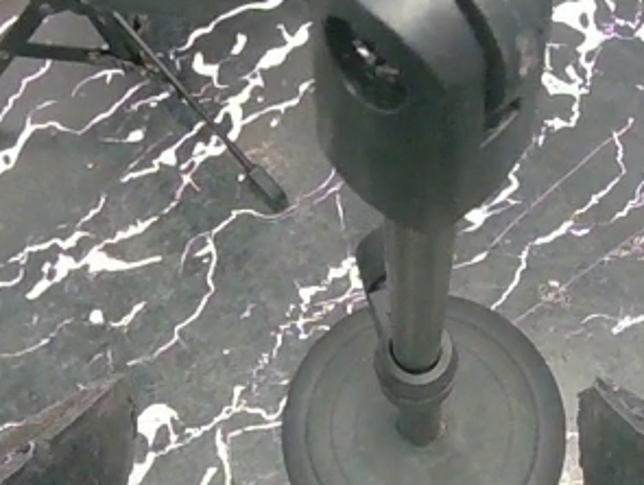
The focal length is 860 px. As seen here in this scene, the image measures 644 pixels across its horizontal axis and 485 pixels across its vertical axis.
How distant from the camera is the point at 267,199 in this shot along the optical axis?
39.4 cm

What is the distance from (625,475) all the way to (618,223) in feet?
0.883

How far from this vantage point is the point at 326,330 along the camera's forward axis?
37.5cm

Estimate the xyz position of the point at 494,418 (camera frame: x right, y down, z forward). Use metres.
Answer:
(0.071, 0.072, 0.345)

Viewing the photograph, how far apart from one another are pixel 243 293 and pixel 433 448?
0.110 meters

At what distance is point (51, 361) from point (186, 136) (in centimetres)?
12.3

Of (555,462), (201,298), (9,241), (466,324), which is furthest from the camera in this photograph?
(9,241)

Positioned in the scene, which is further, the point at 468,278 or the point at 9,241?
the point at 9,241

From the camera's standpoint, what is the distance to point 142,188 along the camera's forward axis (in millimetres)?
413

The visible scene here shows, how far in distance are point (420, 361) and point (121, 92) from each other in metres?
0.275

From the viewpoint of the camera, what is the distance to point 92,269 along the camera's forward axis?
0.402m

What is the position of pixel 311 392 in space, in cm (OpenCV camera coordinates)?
(-0.4, 6.4, 36.2)

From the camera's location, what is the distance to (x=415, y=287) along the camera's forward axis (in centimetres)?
16.8

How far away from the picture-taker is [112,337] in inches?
15.34

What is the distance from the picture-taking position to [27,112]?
437mm

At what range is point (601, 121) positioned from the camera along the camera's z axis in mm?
388

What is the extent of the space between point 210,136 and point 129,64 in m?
0.059

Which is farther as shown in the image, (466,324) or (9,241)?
(9,241)

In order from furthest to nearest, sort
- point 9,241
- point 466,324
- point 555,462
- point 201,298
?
point 9,241
point 201,298
point 466,324
point 555,462

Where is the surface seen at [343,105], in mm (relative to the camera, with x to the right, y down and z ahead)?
(2, -14, 91)

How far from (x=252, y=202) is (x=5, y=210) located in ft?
0.399

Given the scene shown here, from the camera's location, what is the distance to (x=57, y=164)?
0.425 meters
